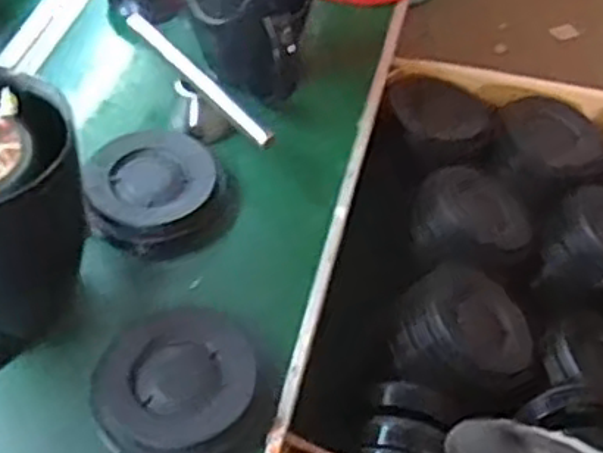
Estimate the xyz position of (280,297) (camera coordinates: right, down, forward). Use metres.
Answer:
(-0.017, 0.058, 0.689)

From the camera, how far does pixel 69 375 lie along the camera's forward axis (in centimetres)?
64.9

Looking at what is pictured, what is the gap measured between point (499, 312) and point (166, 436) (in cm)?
32.8

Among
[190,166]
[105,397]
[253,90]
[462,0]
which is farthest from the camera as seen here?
[462,0]

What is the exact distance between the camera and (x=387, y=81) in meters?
0.891

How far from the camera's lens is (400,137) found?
84.4cm

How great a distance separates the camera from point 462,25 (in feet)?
7.396

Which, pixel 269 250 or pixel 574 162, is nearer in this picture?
pixel 269 250

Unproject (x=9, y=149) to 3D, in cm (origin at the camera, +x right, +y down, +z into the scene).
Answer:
(-19.3, -5.2, 57.3)

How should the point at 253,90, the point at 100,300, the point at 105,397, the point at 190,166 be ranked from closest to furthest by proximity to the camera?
the point at 105,397 < the point at 100,300 < the point at 190,166 < the point at 253,90

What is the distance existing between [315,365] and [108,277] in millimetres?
182

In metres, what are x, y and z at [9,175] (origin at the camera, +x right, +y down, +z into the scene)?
(-0.190, -0.034, 0.564)

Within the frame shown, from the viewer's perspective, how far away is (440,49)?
7.413ft

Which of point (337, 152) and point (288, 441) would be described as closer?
point (288, 441)

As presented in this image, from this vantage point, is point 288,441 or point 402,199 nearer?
point 288,441

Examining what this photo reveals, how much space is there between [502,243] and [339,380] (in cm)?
24.8

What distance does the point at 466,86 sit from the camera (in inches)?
37.22

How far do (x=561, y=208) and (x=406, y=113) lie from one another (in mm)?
188

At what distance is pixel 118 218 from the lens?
2.345 feet

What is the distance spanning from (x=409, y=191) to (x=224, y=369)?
0.287m

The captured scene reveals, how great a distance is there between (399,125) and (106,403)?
1.348ft

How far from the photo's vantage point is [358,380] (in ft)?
2.325

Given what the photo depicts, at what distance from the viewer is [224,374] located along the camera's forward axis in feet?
2.070
